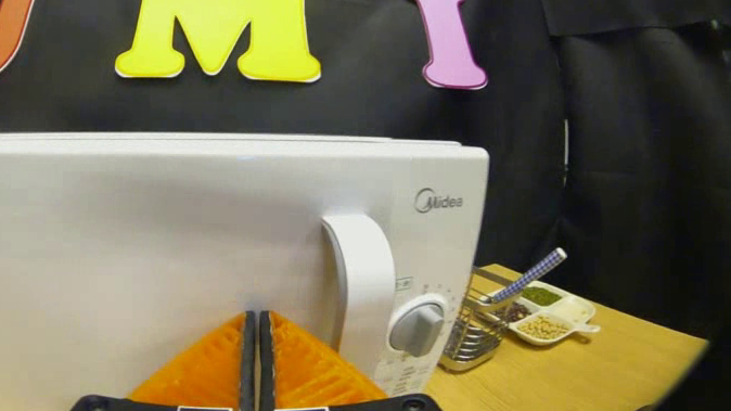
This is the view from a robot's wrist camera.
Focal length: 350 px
The white microwave oven at (119, 249) is at a depth of 11.0 cm.
Along the camera's viewing axis, pixel (54, 357) is 10.3 cm out.
In this photo, of pixel (76, 311) and pixel (444, 238), the one closer to the camera is pixel (76, 311).
Comparing pixel (233, 150) and pixel (379, 398), the more distant object is pixel (233, 150).
The camera is separated from pixel (248, 17) by 46.5 cm.
